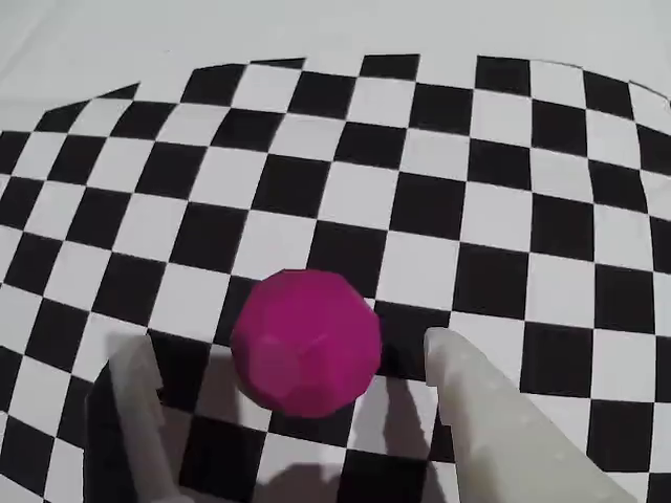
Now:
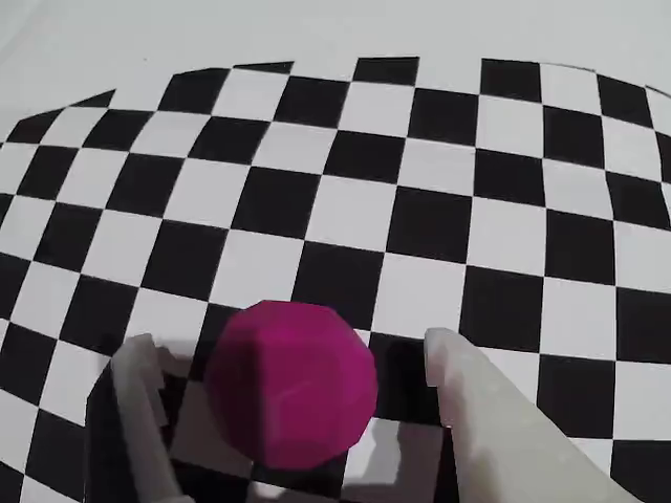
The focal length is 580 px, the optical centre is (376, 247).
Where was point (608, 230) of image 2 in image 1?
[589, 212]
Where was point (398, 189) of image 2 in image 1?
[400, 174]
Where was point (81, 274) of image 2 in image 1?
[112, 251]
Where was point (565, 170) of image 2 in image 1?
[551, 158]
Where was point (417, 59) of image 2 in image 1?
[418, 56]
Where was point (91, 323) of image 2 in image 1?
[122, 296]
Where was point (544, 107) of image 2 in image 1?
[533, 101]
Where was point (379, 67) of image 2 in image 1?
[383, 63]
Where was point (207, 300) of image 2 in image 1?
[229, 272]
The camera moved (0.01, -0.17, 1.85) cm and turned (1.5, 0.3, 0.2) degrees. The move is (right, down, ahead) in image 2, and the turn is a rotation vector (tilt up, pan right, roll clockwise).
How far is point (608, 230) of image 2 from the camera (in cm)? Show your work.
Match in image 1: (589, 212)
Lens distortion: too large to triangulate
Estimated depth ≈ 14.4 cm
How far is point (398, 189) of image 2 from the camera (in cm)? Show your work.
Match in image 1: (400, 174)
Lens distortion: small
With the camera's turn undone = (400, 174) rotated by (-1.5, -0.3, -0.2) degrees = (397, 189)
Shift in x = 397 - 398 = -1 px, too small to triangulate
Estimated depth ≈ 15.1 cm
